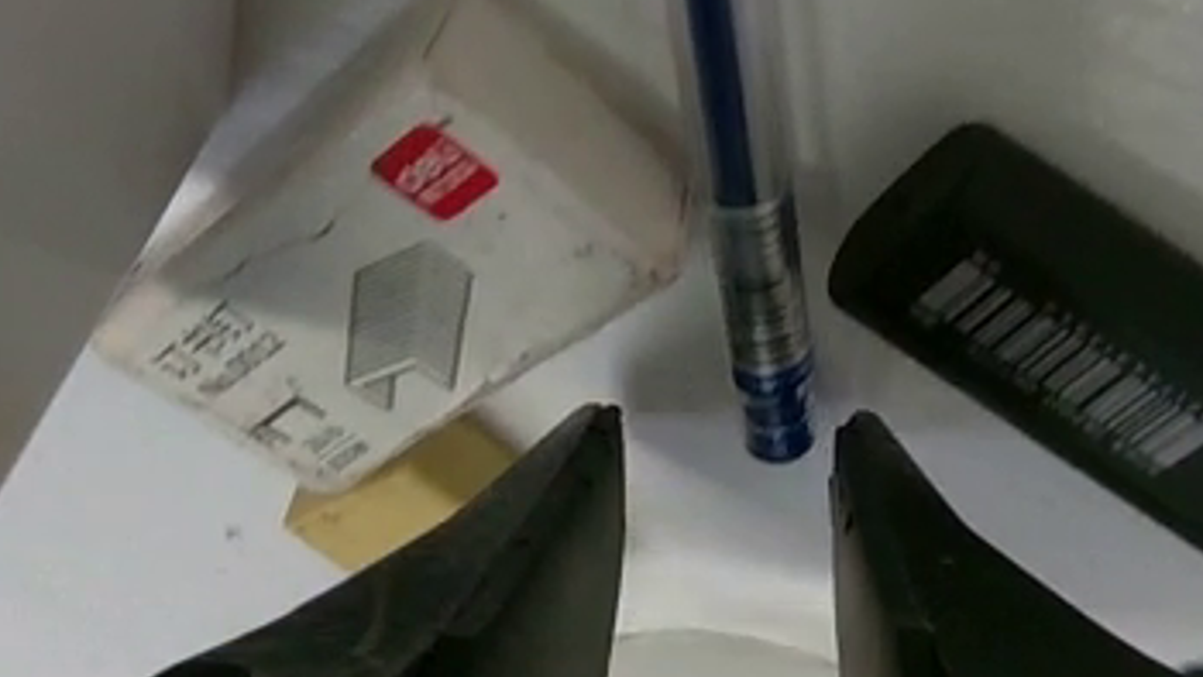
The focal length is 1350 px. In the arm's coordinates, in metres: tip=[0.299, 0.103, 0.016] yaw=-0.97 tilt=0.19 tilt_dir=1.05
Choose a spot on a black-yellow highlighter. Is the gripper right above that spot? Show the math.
Black-yellow highlighter: pixel (1015, 283)
Spot straight below the gripper: (727, 408)
Error right in the picture ≈ 0.028 m
Error up in the picture ≈ 0.030 m
Picture right, in the arm's axes = (cos(yaw), sin(yaw)) = (cos(-0.97), sin(-0.97)) = (0.565, -0.825)
Picture up, in the arm's axes = (-sin(yaw), cos(yaw)) = (0.825, 0.565)
Move = error right · picture right + error up · picture up = 0.028 · (0.565, -0.825) + 0.030 · (0.825, 0.565) = (0.041, -0.006) m
Goal = tip + move = (0.299, 0.103) + (0.041, -0.006) = (0.340, 0.097) m
Length of the move = √(0.041² + (-0.006)²) = 0.041 m
Lined up (within 0.02 m)? 0.041 ≥ 0.02, so no
